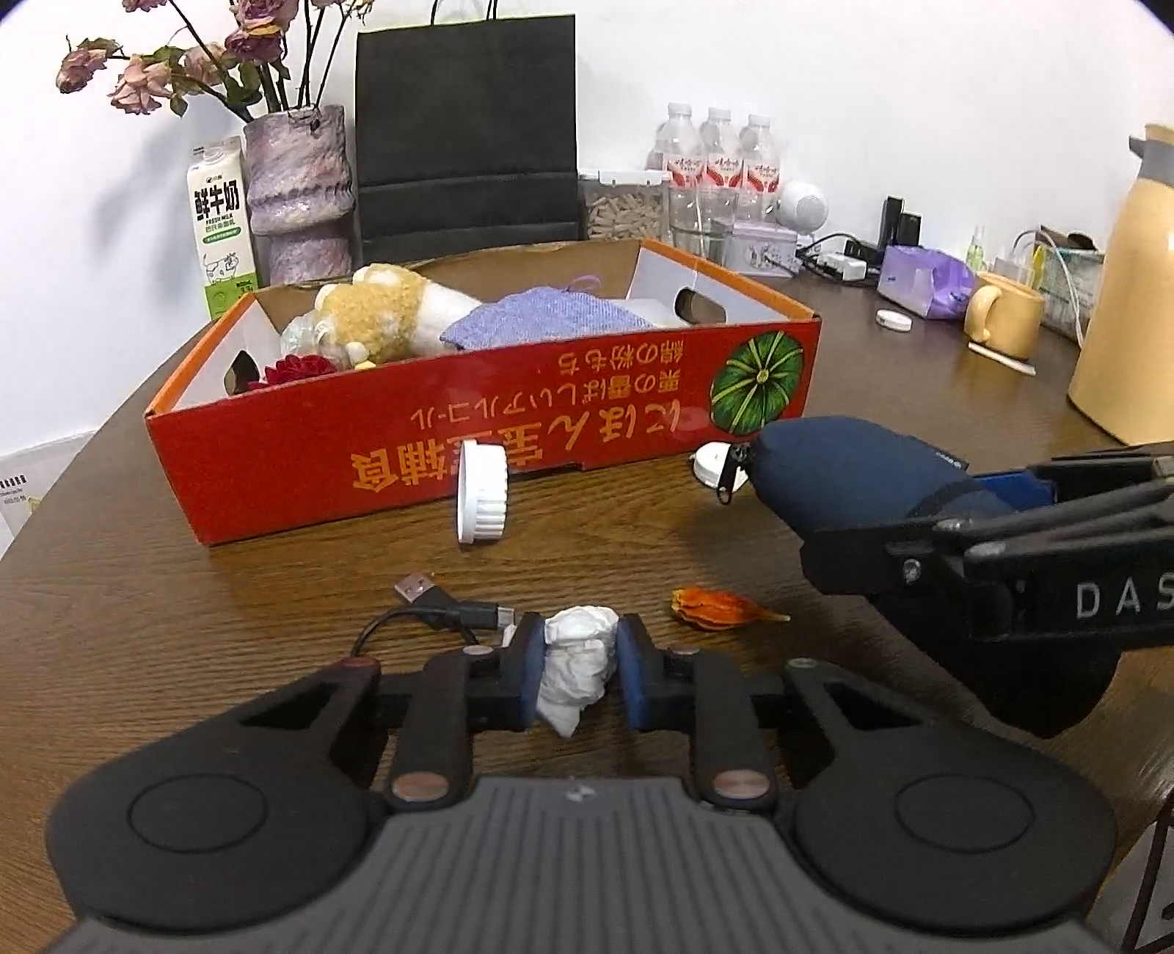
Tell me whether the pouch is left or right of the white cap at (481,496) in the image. right
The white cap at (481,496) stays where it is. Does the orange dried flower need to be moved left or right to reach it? left
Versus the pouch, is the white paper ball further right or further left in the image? left
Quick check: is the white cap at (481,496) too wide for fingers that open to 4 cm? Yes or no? no
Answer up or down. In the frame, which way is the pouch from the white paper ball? up
